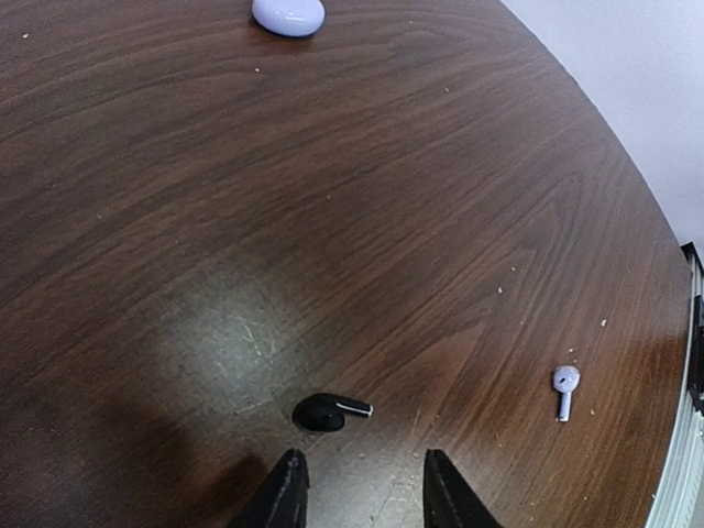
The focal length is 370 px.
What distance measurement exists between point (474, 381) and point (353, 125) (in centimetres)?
15.5

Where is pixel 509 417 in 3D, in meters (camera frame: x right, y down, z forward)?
(0.080, 0.077, 0.181)

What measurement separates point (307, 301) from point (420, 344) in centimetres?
5.8

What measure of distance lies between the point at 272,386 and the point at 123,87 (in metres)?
0.17

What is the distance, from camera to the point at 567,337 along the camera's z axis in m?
0.22

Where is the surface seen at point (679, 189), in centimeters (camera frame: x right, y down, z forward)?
(52.8, -14.3, 44.9)

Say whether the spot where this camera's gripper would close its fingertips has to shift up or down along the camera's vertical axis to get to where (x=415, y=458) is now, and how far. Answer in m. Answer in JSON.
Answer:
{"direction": "down", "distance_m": 0.029}

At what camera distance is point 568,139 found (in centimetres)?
33.8

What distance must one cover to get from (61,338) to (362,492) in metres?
0.13

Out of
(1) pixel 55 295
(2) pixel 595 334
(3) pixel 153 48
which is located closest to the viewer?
(1) pixel 55 295

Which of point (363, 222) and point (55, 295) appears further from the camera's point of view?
point (363, 222)

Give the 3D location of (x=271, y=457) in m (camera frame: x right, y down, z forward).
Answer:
(-0.034, 0.069, 0.127)

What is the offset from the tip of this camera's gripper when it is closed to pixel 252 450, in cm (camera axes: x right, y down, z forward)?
(-4.2, 1.3, 3.1)

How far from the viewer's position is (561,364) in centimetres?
21.4

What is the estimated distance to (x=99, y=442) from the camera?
0.10 metres

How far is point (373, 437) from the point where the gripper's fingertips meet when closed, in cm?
5.6

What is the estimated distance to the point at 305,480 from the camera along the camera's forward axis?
0.307ft

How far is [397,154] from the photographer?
0.682 feet

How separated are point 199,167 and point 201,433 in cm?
11.3

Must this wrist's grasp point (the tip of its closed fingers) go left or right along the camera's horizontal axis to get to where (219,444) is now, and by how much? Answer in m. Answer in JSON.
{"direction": "left", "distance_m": 0.054}

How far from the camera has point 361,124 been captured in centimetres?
20.4

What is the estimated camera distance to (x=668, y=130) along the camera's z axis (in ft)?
1.38

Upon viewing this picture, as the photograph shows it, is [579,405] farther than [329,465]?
Yes

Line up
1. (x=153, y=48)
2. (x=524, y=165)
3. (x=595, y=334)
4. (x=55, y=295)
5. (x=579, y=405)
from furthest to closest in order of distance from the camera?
(x=524, y=165) → (x=595, y=334) → (x=579, y=405) → (x=153, y=48) → (x=55, y=295)

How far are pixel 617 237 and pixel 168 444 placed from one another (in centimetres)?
40.3

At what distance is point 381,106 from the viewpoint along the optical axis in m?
0.22

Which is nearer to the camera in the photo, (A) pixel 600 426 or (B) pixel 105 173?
(B) pixel 105 173
